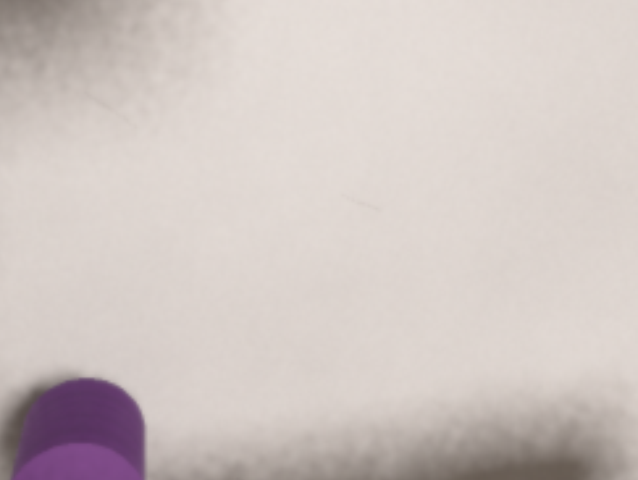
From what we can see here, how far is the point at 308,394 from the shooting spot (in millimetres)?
166

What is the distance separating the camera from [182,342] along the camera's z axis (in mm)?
161

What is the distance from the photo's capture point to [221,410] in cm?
16.5

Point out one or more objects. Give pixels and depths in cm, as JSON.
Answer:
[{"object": "cap", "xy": [80, 476], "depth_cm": 14.1}]

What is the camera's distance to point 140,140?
0.154m

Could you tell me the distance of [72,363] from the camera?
160mm

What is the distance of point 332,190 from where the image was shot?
159mm

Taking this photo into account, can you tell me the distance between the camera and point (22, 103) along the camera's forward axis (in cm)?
15.0

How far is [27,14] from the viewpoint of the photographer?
147 millimetres
